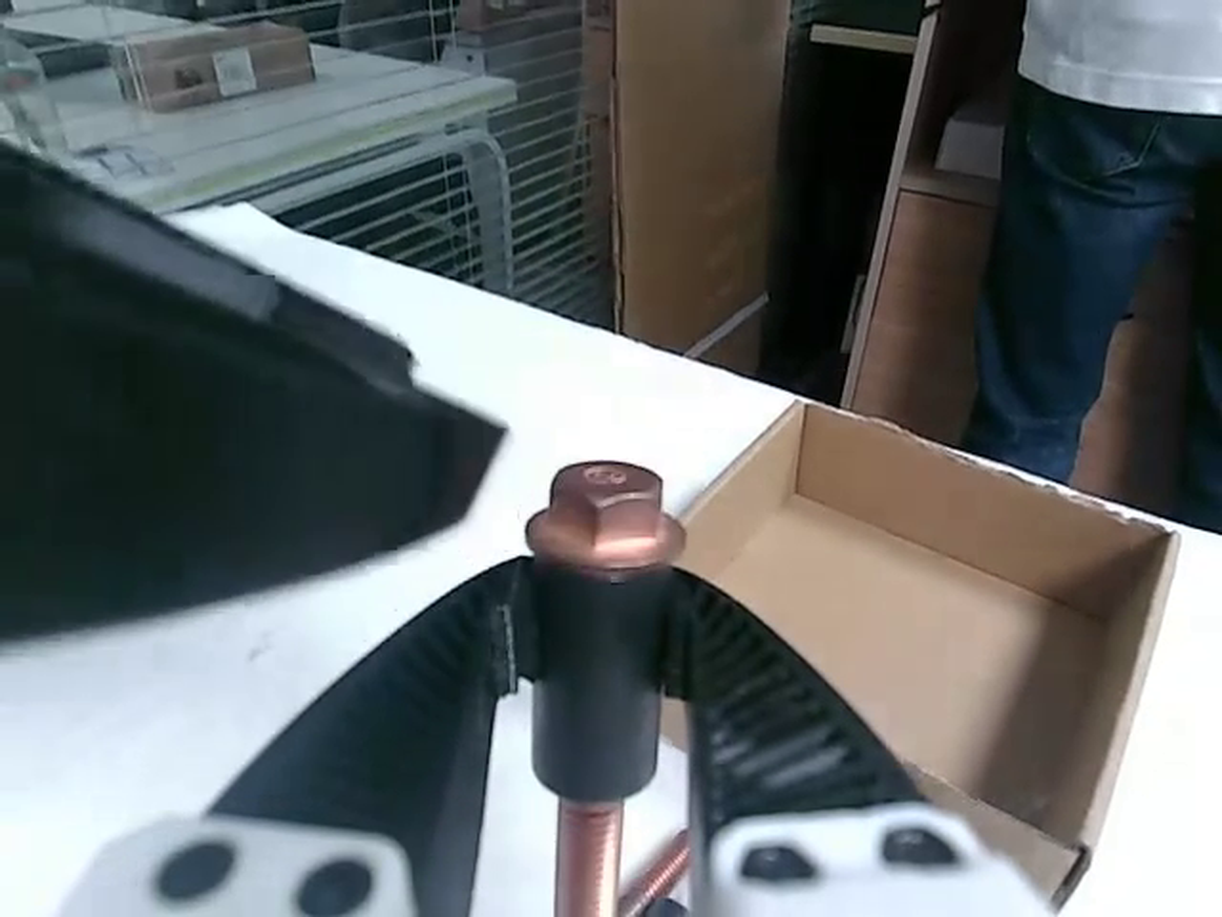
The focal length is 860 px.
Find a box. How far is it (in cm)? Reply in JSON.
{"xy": [980, 501], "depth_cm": 36.4}
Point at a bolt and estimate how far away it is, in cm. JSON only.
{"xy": [606, 526], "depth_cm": 11.6}
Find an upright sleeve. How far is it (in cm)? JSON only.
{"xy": [594, 736], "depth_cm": 12.9}
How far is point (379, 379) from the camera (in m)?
0.10
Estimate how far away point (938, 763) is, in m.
0.30
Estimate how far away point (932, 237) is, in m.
1.26
